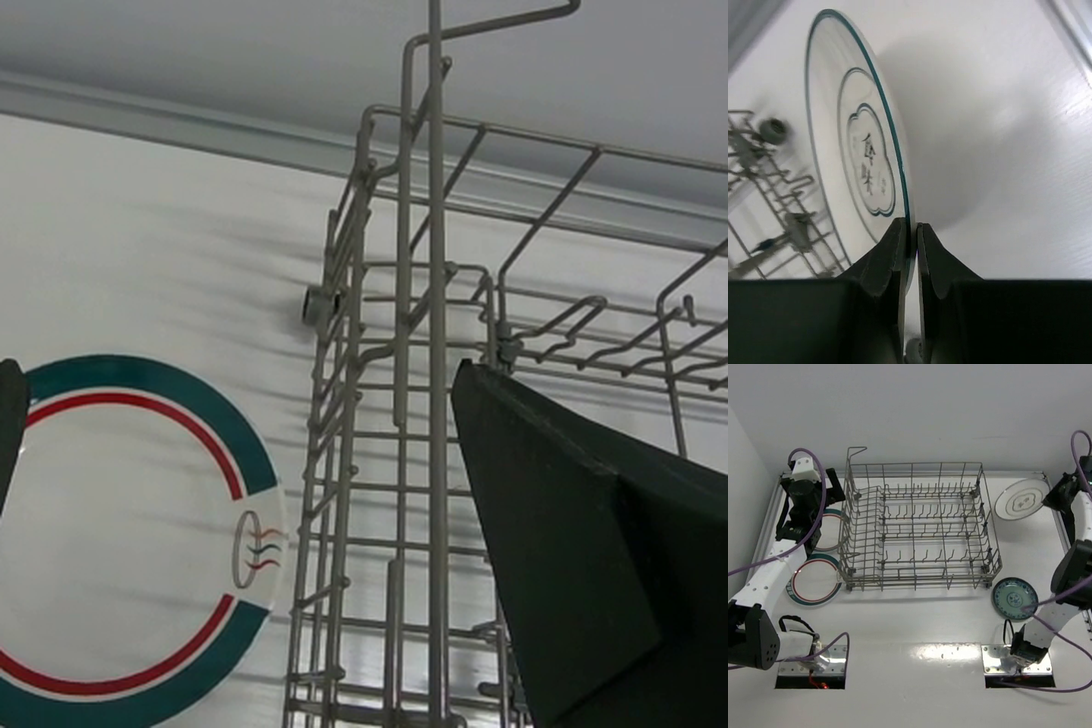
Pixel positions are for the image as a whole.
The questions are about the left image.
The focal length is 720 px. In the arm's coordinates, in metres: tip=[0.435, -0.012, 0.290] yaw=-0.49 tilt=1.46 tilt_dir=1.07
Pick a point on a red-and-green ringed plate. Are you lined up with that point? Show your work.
Red-and-green ringed plate: pixel (133, 585)
Going straight down, the gripper lands at: (184, 617)
Error right in the image ≈ -0.028 m
Error up in the image ≈ 0.016 m
Image right, in the arm's axes = (cos(yaw), sin(yaw)) = (cos(-0.49), sin(-0.49)) = (0.882, -0.471)
Image up, in the arm's axes = (-sin(yaw), cos(yaw)) = (0.471, 0.882)
Move = error right · image right + error up · image up = -0.028 · (0.882, -0.471) + 0.016 · (0.471, 0.882) = (-0.017, 0.027) m
New position = tip + move = (0.435, -0.012) + (-0.017, 0.027) = (0.418, 0.015) m
Length of the move = √((-0.017)² + 0.027²) = 0.032 m
Lined up (within 0.02 m)? 0.032 ≥ 0.02, so no
